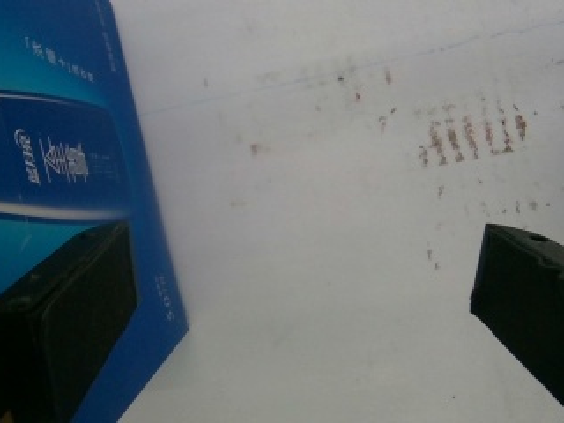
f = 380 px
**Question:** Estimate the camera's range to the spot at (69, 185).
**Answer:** 170 mm

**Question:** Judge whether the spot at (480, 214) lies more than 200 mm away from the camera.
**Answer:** yes

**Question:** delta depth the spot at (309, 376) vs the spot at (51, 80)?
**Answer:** 115 mm

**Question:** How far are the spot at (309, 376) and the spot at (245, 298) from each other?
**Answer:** 76 mm

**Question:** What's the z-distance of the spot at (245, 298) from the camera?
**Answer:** 283 mm

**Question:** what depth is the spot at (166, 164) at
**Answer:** 276 mm

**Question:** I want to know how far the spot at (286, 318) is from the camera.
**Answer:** 284 mm

